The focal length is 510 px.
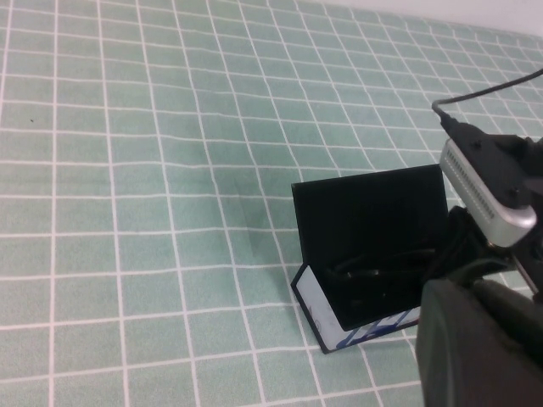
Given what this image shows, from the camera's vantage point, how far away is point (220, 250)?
45.6cm

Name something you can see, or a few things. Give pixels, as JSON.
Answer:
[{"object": "glasses", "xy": [377, 271]}]

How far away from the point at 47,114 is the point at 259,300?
0.911 ft

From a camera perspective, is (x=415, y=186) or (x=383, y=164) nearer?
(x=415, y=186)

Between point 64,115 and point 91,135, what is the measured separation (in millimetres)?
35

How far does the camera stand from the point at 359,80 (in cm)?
70.2

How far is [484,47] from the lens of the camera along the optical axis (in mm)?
872

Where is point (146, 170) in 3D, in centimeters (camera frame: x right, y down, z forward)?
(-11.7, -3.9, 49.3)

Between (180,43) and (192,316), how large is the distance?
1.240 feet

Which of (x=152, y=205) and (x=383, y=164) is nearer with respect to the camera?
(x=152, y=205)

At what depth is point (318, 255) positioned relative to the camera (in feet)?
1.337

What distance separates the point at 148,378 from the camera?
1.211ft

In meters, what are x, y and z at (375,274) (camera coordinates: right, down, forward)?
(0.088, 0.053, 0.423)

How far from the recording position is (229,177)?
1.695ft

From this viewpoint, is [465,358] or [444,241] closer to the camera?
[465,358]

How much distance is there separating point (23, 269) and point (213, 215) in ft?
0.540

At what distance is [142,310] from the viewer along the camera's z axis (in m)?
0.400

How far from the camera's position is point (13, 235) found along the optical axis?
0.412 m
